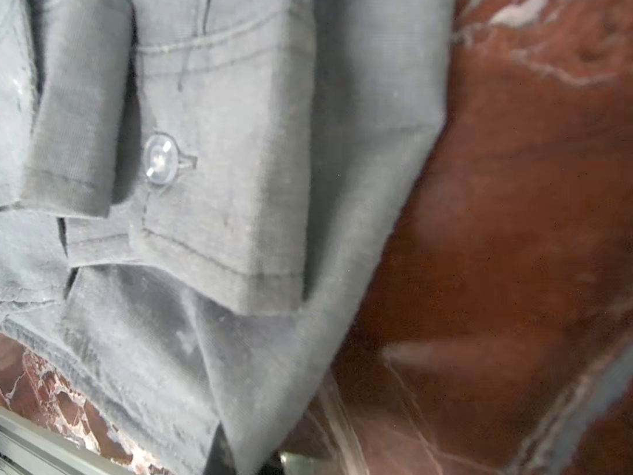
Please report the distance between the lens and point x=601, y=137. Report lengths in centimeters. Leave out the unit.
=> 7.5
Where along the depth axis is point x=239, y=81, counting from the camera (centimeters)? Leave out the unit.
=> 7.9
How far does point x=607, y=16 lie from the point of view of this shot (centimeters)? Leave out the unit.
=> 7.0
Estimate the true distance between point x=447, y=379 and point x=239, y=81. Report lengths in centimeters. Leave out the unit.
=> 7.8
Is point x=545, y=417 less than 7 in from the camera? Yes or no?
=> yes
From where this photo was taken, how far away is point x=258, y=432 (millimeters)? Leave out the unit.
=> 87
